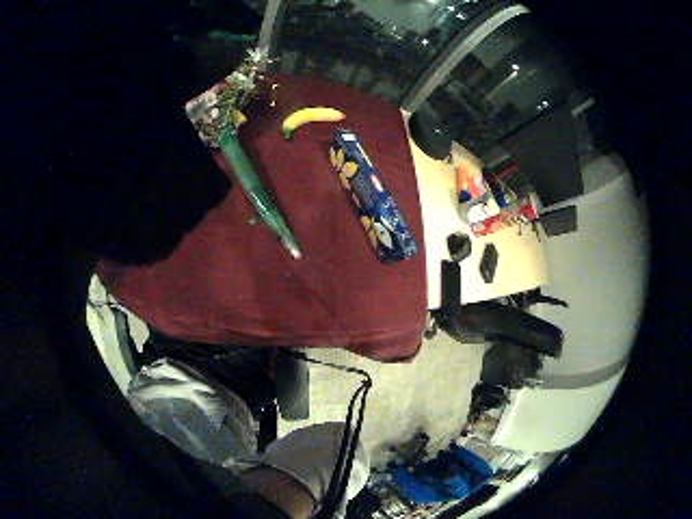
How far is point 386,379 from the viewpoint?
84.8 centimetres

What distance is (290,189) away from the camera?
279 millimetres

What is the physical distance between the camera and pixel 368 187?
0.26m

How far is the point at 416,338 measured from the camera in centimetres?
28.3

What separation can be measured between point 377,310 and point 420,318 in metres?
0.10

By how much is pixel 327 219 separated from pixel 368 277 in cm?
12.2

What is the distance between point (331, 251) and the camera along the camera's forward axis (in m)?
0.27

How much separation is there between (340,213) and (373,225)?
2.51 inches

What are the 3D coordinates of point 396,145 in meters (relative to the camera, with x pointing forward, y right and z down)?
(0.416, 0.131, -0.250)

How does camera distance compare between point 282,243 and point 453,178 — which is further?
point 453,178

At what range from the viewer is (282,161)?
11.48 inches

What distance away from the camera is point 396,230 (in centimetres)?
24.3

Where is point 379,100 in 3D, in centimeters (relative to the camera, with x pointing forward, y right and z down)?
(49.2, 10.9, -49.3)

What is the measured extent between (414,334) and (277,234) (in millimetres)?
302

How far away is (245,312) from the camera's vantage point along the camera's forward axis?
0.20 metres

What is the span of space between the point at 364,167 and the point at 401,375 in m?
1.25

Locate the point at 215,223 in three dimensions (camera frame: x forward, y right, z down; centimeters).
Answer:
(21.7, -21.1, -2.0)

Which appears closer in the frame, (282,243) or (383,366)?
(282,243)

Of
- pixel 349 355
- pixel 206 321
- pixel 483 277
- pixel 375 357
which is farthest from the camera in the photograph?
pixel 349 355

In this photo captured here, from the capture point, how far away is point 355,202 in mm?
294

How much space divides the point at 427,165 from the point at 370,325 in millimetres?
494

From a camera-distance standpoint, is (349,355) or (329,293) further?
(349,355)

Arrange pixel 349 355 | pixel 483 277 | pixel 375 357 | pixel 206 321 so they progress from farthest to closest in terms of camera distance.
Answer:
1. pixel 349 355
2. pixel 483 277
3. pixel 375 357
4. pixel 206 321
